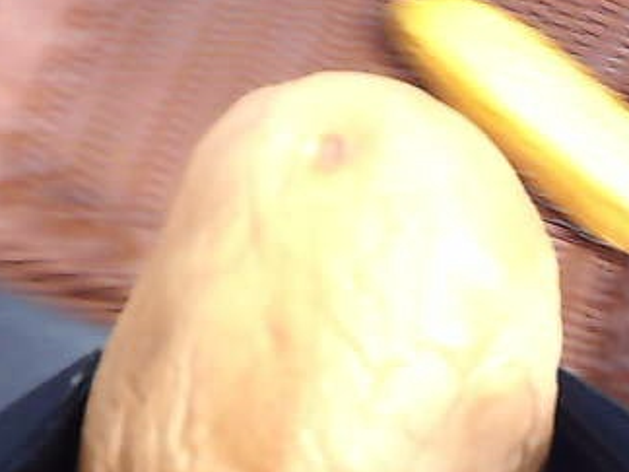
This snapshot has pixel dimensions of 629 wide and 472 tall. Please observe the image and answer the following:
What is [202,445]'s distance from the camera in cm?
10.5

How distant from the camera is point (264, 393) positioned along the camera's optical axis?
103 millimetres

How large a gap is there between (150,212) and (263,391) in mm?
285

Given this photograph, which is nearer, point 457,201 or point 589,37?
point 457,201

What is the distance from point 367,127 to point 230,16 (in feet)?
0.988

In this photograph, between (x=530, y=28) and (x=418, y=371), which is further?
(x=530, y=28)

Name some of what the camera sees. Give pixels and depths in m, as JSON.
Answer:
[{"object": "brown potato", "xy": [321, 391], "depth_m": 0.102}]

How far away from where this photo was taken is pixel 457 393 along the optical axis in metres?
0.106

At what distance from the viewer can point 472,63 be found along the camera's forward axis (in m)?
0.358

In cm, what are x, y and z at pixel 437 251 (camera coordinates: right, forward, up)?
(1.5, 10.6, -0.2)

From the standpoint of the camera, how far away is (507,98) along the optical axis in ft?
1.168

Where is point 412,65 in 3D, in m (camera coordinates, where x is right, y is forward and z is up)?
(0.043, 0.387, 0.076)

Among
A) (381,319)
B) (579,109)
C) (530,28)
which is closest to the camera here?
(381,319)

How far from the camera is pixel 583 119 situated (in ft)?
1.167

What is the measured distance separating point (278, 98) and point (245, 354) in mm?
37

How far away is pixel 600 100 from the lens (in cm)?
36.1

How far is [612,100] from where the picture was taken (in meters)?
0.369
